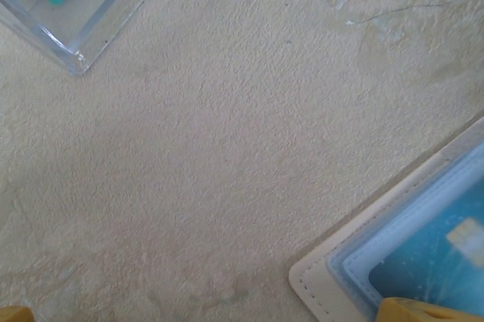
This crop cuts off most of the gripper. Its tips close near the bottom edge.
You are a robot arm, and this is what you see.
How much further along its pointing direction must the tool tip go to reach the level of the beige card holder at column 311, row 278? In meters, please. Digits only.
0.012
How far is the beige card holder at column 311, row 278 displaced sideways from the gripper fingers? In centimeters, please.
right by 3.3
